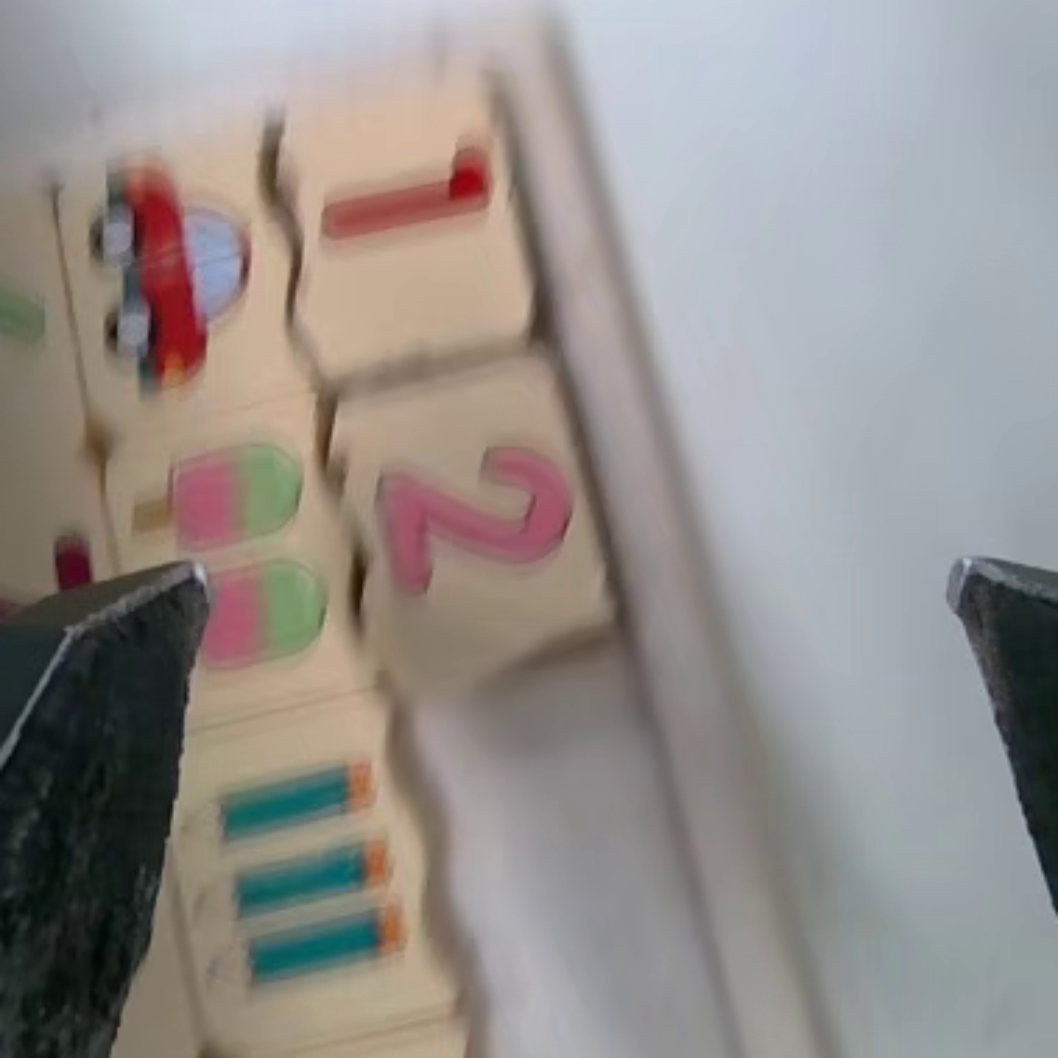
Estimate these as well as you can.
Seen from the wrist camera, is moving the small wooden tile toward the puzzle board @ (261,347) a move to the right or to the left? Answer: left
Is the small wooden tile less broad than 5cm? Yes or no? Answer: Yes.
